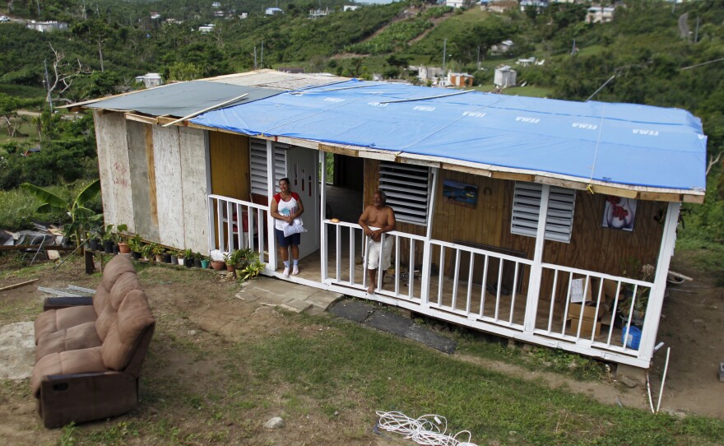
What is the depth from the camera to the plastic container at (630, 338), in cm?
692.6
